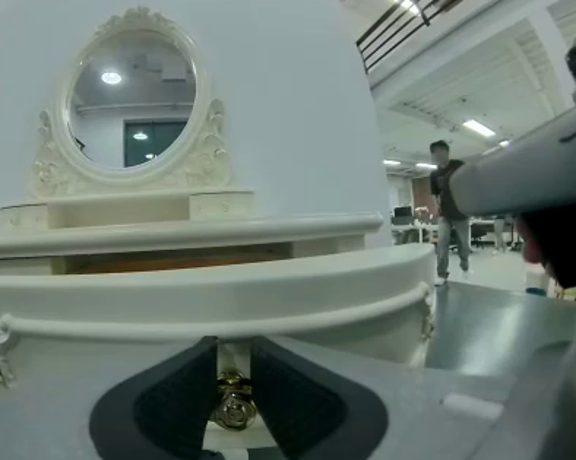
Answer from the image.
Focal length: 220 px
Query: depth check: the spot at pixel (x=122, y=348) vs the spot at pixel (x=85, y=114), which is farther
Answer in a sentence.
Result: When the spot at pixel (x=122, y=348) and the spot at pixel (x=85, y=114) are compared by camera distance, the farther is the spot at pixel (x=85, y=114).
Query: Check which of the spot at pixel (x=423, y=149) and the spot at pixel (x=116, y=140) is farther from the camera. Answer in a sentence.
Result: Of the spot at pixel (x=423, y=149) and the spot at pixel (x=116, y=140), the camera is farther from the spot at pixel (x=423, y=149).
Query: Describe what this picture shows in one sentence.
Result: A gripper with dark fingers is at a gold-coloured knob on a cream dressing table with an oval mirror, while a person stands in a bright open room in the background.
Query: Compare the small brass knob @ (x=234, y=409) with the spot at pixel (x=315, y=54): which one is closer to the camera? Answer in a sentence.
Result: Between the small brass knob @ (x=234, y=409) and the spot at pixel (x=315, y=54), the one more in the foreground is the small brass knob @ (x=234, y=409).
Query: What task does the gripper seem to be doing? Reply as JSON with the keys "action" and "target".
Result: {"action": "grasping or pulling", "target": "gold-coloured drawer knob"}
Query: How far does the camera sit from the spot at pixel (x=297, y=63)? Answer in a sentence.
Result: Judging by eye, the spot at pixel (x=297, y=63) is 82.7 centimetres from the camera.
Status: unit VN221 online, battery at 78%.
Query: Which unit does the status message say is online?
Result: The unit online is VN221.
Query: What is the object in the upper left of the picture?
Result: An oval mirror with an ornate cream frame
